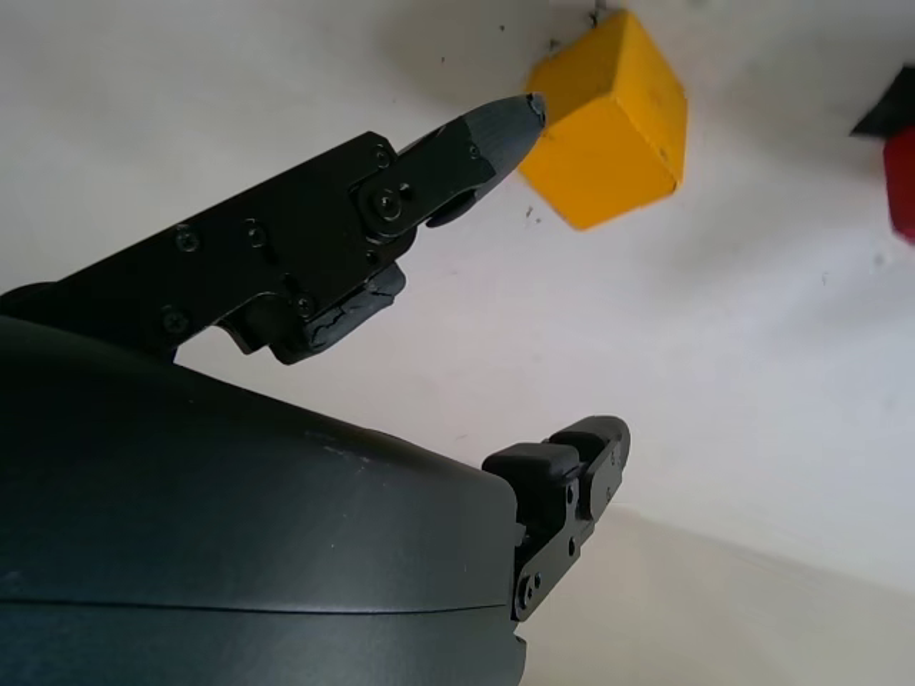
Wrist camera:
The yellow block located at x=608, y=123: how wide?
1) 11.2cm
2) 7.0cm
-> 2
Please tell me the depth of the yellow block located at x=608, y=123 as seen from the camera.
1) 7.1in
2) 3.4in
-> 1
